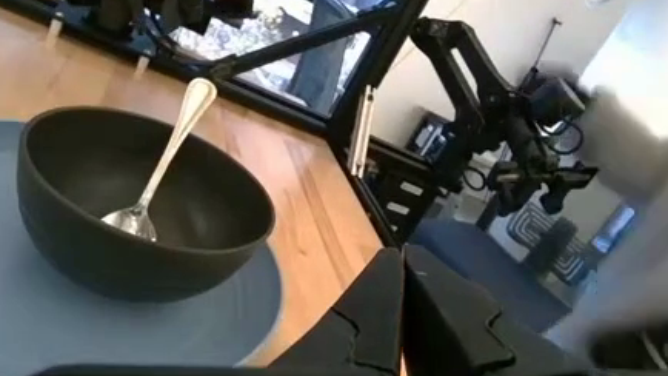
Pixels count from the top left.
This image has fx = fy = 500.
If you stretched a string from the spot at [280, 213] straight to the spot at [245, 333], how long would it be?
[A] 4 inches
[B] 2 inches
[C] 9 inches
Answer: [C]
Guess how far the spot at [245, 333] is from the lens.
[A] 86 inches
[B] 24 inches
[C] 45 inches
[D] 12 inches
Answer: [D]
Any idea how far the spot at [163, 285] is from the spot at [357, 87]?
[A] 35 inches
[B] 15 inches
[C] 54 inches
[D] 23 inches
Answer: [D]
Which is the far one, the spot at [357, 87] or the spot at [185, 349]?
[A] the spot at [357, 87]
[B] the spot at [185, 349]
Answer: [A]
Estimate the distance between the camera and the spot at [247, 330].
[A] 21 inches
[B] 12 inches
Answer: [B]
What distance is the spot at [163, 285] from the camera at?
[A] 18 inches
[B] 11 inches
Answer: [B]
distance camera the spot at [173, 119]
[A] 13 inches
[B] 23 inches
[C] 77 inches
[D] 42 inches
Answer: [B]
